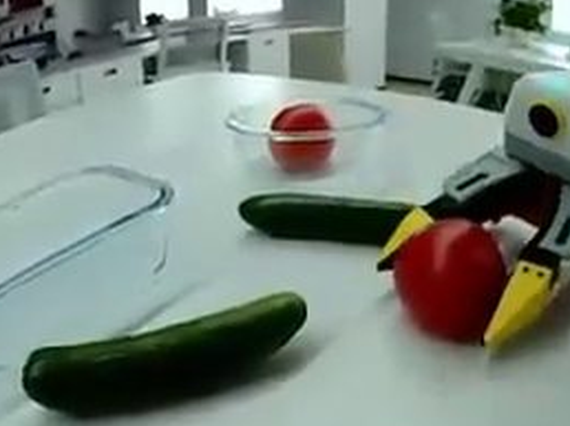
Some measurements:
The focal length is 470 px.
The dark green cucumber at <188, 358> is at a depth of 8.6 inches.
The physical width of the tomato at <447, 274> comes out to 2.4 inches.
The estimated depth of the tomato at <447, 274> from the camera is 9.7 inches.
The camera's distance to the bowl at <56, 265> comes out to 9.0 inches.
